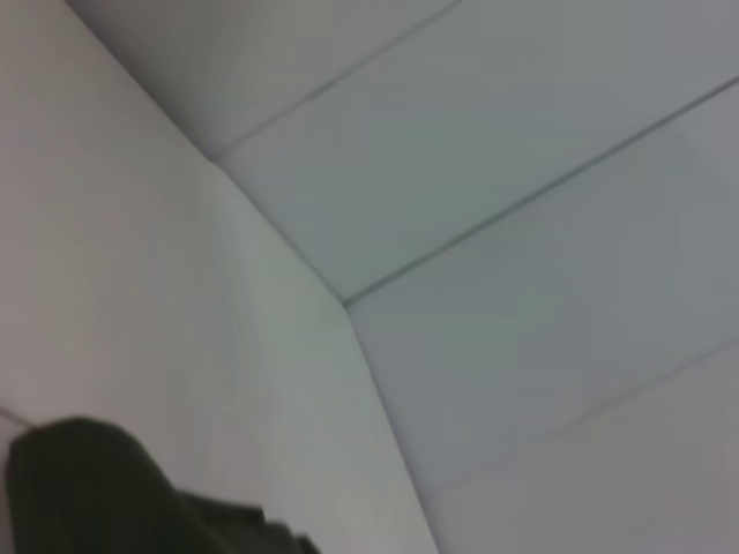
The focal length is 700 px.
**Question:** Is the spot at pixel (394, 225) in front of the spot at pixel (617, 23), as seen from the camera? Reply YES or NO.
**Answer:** NO

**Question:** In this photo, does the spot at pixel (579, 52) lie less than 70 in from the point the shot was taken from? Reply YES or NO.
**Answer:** YES

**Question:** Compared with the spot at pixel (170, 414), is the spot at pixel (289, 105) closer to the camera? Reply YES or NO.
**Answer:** NO

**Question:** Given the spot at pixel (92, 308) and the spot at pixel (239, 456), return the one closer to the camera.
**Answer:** Looks like the spot at pixel (92, 308).

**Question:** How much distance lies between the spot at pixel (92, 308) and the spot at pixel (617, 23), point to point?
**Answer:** Roughly 32.6 in in a straight line.

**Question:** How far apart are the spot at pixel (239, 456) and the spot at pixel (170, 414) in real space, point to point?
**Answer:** Roughly 3.3 in in a straight line.

